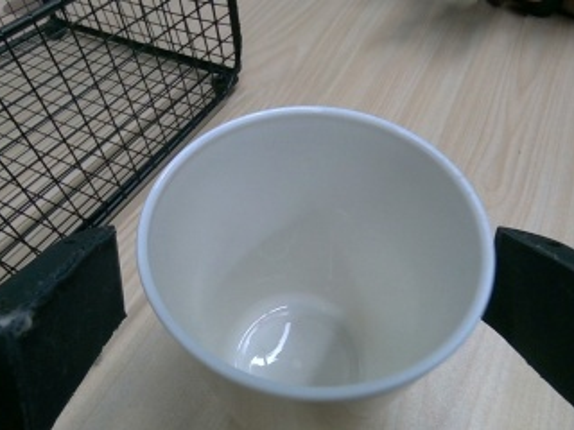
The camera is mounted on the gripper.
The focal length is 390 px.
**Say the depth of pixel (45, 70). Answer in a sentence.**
The camera sees pixel (45, 70) at a depth of 29.4 cm.

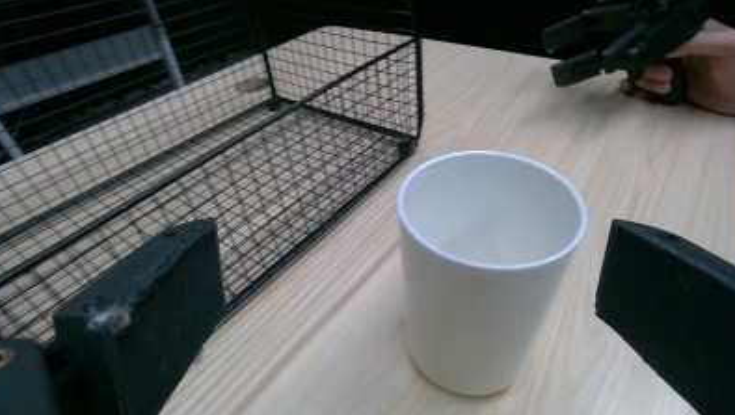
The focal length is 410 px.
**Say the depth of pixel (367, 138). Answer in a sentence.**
The camera sees pixel (367, 138) at a depth of 39.8 cm.

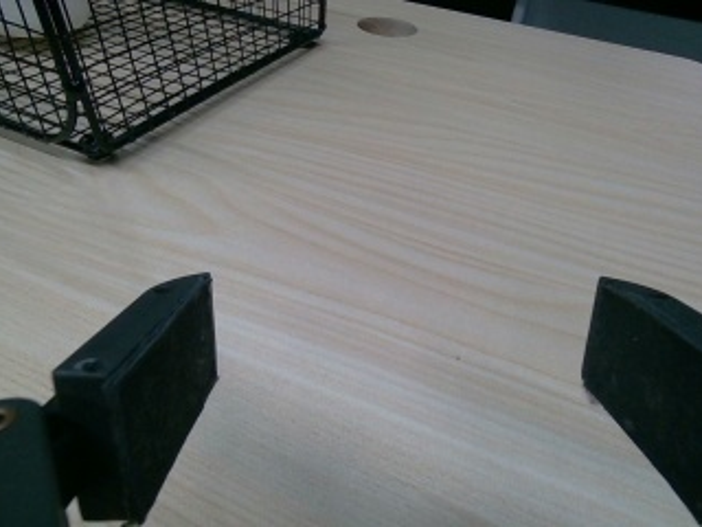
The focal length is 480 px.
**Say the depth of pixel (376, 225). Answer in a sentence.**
The camera sees pixel (376, 225) at a depth of 19.8 cm.

